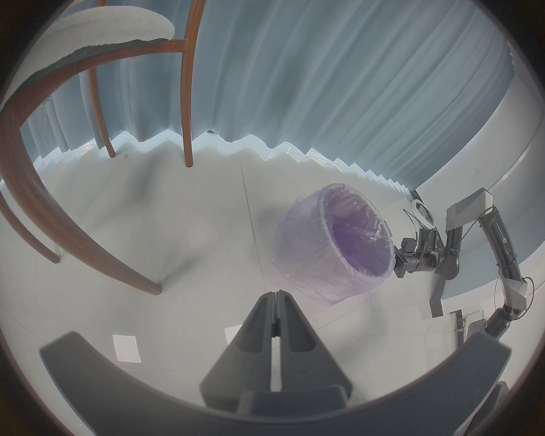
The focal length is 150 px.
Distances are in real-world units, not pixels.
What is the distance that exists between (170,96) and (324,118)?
2.128ft

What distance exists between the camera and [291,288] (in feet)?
1.386

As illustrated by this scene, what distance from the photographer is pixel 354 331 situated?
39.4cm

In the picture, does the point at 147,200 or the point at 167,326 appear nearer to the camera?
the point at 167,326

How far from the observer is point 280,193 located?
23.00 inches

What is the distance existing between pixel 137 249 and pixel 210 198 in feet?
0.860

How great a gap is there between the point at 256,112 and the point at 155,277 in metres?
0.692

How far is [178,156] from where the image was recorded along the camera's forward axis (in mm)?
483

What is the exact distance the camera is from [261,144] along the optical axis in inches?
27.76

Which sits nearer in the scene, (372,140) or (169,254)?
(169,254)

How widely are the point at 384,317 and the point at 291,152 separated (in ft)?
3.099

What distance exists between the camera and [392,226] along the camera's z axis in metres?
0.854

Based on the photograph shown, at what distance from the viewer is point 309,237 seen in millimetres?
256

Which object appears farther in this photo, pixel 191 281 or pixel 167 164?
pixel 167 164

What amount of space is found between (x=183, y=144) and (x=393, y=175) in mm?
1632

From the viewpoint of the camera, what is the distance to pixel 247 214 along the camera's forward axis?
47.9 cm

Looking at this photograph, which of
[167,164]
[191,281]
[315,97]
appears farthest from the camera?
[315,97]

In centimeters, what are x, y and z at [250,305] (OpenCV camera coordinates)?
(-5.6, 22.7, 34.7)

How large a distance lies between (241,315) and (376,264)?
33.9cm

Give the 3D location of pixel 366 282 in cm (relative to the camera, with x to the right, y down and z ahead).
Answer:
(16.2, 11.2, 21.6)

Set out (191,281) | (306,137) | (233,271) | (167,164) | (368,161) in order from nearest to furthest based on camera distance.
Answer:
(191,281) < (233,271) < (167,164) < (306,137) < (368,161)

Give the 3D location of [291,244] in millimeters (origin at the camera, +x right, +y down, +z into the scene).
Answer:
(38, 53, 288)

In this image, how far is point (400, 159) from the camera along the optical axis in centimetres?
93.9
